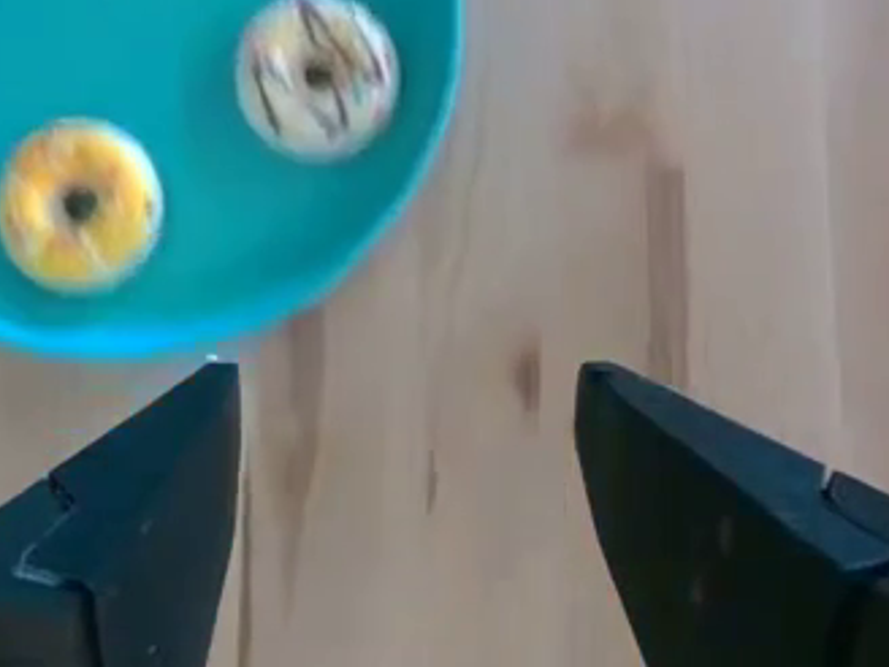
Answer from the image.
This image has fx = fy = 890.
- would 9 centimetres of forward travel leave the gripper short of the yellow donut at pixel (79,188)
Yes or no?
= Yes.
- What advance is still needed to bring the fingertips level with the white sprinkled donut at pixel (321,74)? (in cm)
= 17.1
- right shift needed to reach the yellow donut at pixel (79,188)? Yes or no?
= No.
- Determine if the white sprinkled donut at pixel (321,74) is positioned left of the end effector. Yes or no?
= Yes.
